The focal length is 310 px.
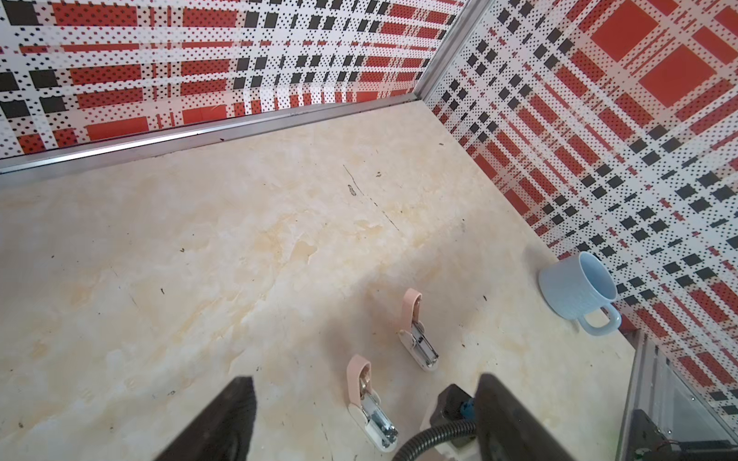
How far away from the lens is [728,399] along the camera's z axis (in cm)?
65.6

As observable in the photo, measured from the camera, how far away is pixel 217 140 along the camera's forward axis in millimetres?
461

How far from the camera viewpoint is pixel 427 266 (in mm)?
519

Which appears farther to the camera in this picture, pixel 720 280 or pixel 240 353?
pixel 720 280

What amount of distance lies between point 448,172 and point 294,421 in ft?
1.734

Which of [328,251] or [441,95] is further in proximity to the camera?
[441,95]

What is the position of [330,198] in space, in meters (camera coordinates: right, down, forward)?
(-0.062, -0.049, 0.497)

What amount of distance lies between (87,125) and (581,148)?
2.806 feet

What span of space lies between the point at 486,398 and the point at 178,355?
0.323 meters

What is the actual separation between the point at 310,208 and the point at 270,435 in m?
0.269

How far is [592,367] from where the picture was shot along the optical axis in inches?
22.74

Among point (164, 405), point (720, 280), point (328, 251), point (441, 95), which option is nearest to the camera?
point (164, 405)

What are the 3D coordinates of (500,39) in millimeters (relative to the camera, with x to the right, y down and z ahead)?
(294, -403, 689)

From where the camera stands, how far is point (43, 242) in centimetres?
30.4

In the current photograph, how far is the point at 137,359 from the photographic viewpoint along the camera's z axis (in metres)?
0.295

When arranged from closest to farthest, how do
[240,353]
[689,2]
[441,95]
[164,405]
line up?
[164,405] → [240,353] → [689,2] → [441,95]

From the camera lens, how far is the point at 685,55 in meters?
0.517

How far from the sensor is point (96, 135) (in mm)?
398

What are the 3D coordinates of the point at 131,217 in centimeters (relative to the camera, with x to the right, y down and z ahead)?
(-27.1, -1.4, 35.1)

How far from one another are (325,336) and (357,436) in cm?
10.5

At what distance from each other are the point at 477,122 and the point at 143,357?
0.786 meters

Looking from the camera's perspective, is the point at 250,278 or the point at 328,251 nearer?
the point at 250,278

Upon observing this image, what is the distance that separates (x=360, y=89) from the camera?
687mm
